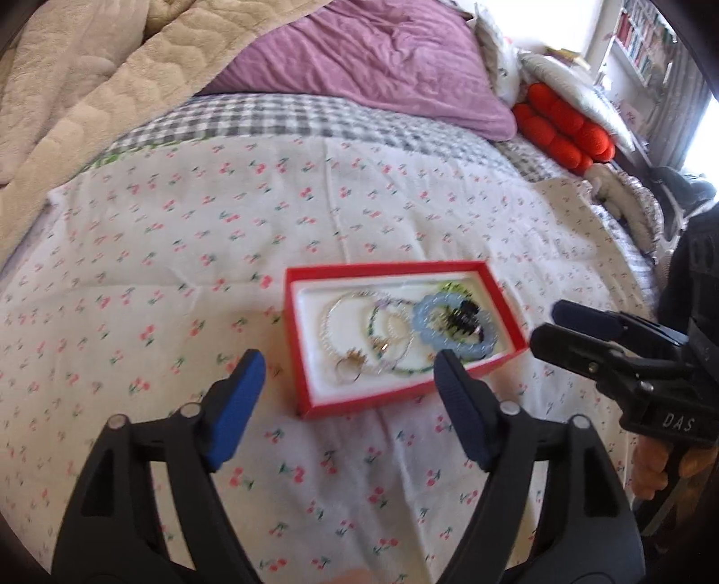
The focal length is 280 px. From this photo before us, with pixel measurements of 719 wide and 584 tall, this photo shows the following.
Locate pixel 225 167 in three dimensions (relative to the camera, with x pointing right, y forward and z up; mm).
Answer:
(-136, 267, 129)

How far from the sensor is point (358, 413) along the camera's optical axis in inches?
7.16

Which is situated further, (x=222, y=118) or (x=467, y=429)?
(x=222, y=118)

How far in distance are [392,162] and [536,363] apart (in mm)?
294

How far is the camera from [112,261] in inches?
7.38

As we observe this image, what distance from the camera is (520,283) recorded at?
0.295m

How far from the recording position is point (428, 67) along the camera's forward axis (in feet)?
1.545

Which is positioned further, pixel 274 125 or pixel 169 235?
pixel 274 125

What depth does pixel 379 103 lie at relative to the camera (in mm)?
477

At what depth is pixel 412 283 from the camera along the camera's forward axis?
21.4cm

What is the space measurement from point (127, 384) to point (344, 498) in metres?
0.174

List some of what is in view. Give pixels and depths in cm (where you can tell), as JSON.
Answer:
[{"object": "red cushion", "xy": [564, 127]}, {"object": "black hair clip", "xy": [458, 320], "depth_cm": 19.5}, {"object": "grey gingham strip", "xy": [314, 114], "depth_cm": 34.8}, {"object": "ring", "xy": [348, 371]}, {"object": "beige fleece blanket", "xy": [67, 90]}, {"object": "red tray", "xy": [297, 341], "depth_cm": 15.4}]

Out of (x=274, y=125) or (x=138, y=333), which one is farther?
(x=274, y=125)

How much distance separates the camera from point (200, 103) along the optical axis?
1.098 feet

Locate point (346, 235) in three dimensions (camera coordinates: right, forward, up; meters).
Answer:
(-0.002, 0.275, 0.048)

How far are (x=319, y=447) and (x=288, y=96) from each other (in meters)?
0.488

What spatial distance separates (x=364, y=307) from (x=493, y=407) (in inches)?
5.17

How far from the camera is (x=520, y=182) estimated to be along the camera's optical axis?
1.377 feet
